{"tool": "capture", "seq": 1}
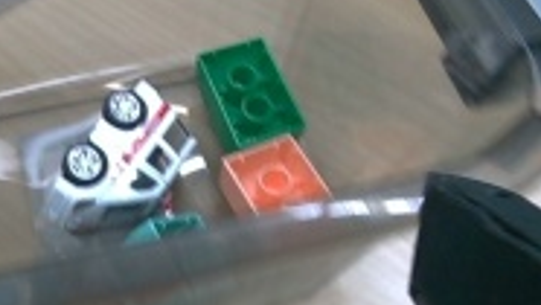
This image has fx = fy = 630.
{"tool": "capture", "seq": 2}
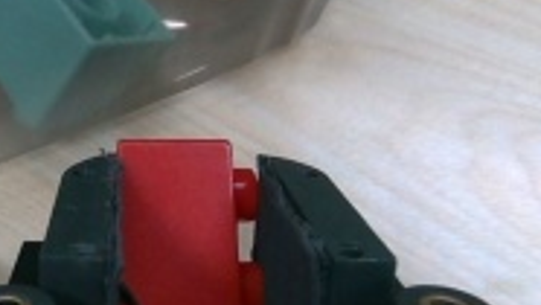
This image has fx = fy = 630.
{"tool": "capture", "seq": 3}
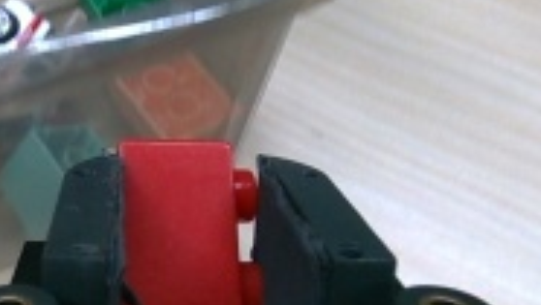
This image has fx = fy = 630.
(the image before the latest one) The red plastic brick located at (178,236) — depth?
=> 4 inches
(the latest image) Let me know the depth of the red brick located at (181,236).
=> 4 inches
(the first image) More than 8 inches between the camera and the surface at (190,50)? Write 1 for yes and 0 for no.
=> 1
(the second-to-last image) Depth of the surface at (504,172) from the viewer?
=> 7 inches
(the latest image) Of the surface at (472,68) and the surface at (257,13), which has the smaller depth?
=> the surface at (257,13)
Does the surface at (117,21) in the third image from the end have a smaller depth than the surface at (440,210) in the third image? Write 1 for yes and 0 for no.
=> 0
